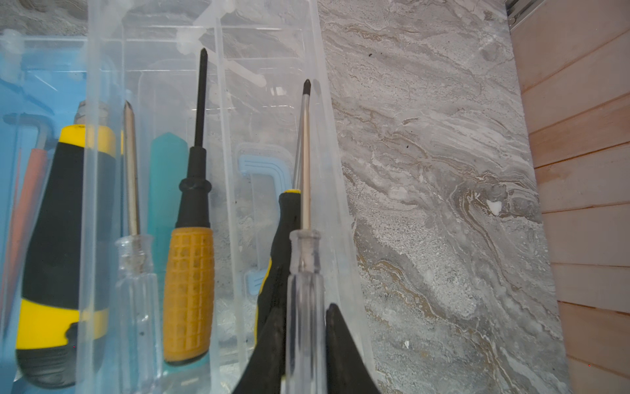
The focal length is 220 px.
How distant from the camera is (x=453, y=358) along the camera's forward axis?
9.26 inches

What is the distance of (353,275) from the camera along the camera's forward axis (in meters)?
0.24

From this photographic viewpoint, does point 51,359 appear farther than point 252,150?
No

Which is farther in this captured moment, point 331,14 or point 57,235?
point 331,14

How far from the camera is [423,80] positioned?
30.0 cm

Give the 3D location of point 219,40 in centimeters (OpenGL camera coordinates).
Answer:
(-9.8, 17.6, -26.9)

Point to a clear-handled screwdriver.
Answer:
(305,272)

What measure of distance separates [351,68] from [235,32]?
15.2cm

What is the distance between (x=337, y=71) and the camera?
0.28 m

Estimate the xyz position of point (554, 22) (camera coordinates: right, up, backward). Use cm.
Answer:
(39.3, 24.7, -33.9)

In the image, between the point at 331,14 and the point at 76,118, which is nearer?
the point at 76,118

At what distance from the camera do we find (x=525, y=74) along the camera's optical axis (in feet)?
1.24

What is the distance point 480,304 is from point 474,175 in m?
0.14

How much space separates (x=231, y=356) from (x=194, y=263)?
153mm

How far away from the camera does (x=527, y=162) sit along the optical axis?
0.30 metres

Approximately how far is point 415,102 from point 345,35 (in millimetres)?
127

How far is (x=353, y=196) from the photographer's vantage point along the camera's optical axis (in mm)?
254

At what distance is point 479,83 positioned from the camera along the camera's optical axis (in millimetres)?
313
